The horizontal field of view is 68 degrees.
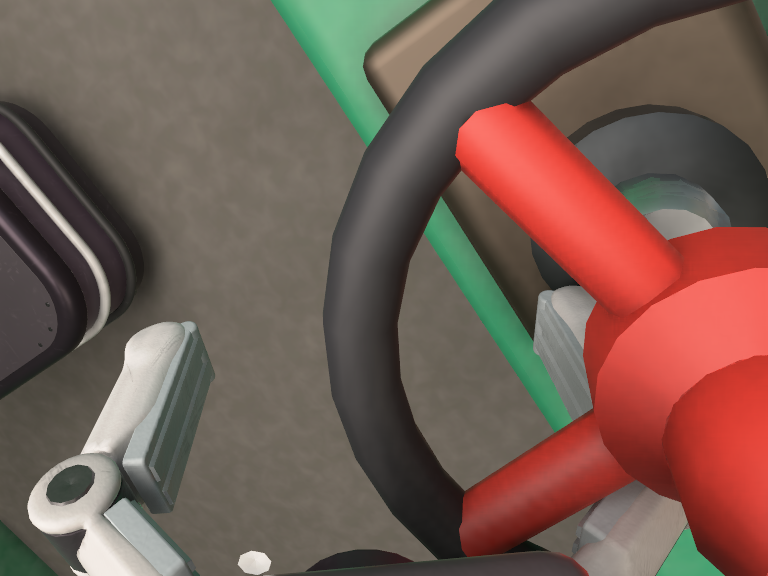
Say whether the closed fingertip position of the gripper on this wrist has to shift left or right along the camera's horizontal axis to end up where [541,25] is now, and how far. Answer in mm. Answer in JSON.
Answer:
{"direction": "right", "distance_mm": 16}

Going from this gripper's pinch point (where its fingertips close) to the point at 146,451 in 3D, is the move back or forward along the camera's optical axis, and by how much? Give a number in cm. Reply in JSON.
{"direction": "back", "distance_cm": 3.0}

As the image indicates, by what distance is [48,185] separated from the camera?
1.007 metres

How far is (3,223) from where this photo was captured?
89.9 cm

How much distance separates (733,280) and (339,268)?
0.135ft

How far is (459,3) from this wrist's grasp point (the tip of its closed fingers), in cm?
10.2

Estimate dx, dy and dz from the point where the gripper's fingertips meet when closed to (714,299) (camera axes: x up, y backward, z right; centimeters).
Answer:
(0.7, 6.4, 3.5)

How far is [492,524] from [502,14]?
64 mm

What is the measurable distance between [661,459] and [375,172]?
4.3cm

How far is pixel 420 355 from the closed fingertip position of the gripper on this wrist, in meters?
1.050

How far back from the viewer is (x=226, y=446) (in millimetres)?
1384

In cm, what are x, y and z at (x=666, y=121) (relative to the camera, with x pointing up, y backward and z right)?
(3.0, -10.2, 5.1)

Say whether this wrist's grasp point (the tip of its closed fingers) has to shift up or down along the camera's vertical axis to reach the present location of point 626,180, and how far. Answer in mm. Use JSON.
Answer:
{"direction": "up", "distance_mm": 28}

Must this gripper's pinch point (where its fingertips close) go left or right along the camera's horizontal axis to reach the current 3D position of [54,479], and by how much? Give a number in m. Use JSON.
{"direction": "left", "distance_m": 0.047}

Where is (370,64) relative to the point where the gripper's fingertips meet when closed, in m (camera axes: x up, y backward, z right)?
(0.077, -0.055, -0.002)

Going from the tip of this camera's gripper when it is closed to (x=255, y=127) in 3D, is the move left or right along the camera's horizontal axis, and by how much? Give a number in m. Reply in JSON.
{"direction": "left", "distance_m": 0.229}

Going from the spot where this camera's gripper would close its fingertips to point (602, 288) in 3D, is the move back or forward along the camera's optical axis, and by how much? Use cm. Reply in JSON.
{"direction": "back", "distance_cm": 5.8}

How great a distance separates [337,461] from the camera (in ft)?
4.366

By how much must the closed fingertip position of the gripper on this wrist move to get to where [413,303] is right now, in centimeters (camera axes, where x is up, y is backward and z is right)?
(-2.2, -99.2, 6.0)

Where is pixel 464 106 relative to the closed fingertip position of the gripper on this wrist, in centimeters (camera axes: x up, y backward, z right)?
(2.6, 6.4, 1.0)
